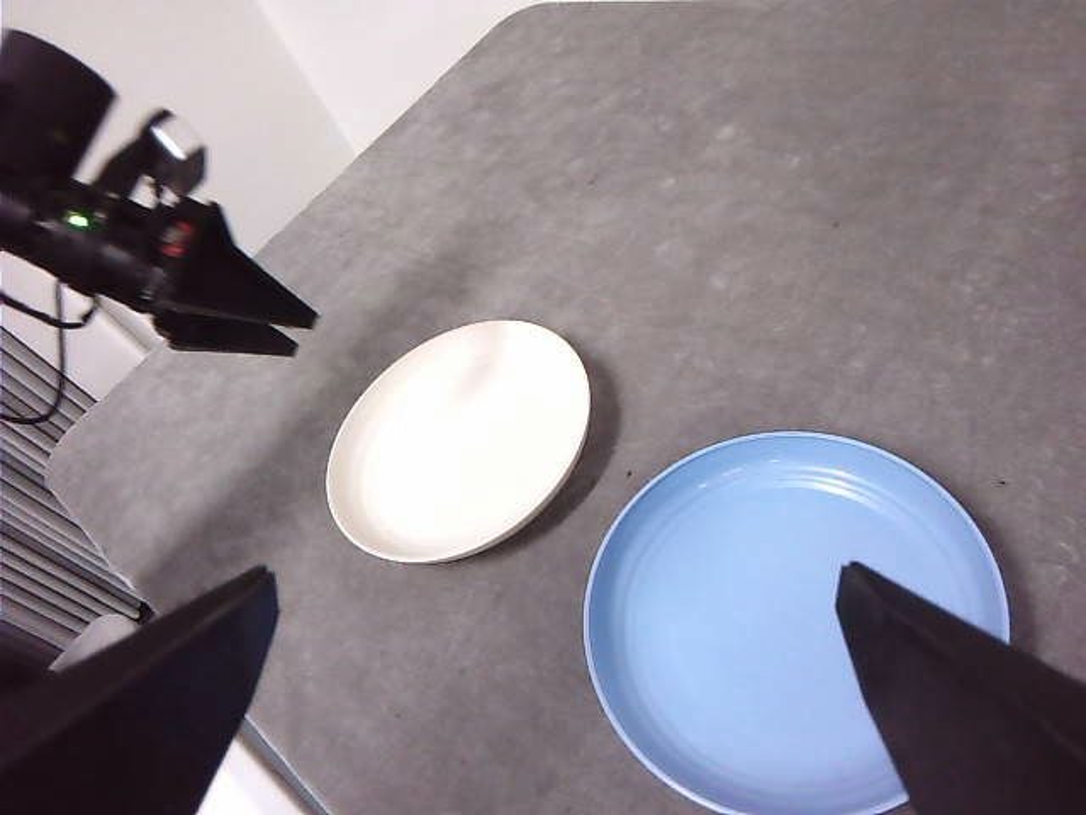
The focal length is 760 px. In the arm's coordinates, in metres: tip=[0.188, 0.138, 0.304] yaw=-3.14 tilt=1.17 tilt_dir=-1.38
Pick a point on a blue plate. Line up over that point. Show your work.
Blue plate: pixel (789, 613)
Going straight down, the gripper lands: below the image
Offset right in the image ~ 0.014 m
Offset up in the image ~ 0.127 m
Image right, in the arm's axes = (cos(yaw), sin(yaw)) = (cos(-3.14), sin(-3.14)) = (-1.000, -0.002)
Image up, in the arm's axes = (-sin(yaw), cos(yaw)) = (0.002, -1.000)
Move = offset right * image right + offset up * image up = 0.014 * (-1.000, -0.002) + 0.127 * (0.002, -1.000) = (-0.014, -0.127) m
Goal = tip + move = (0.188, 0.138) + (-0.014, -0.127) = (0.174, 0.011) m
Length of the move = sqrt((-0.014)**2 + (-0.127)**2) = 0.128 m
Lined up before the move (within 0.02 m)? 0.128 >= 0.02, so no
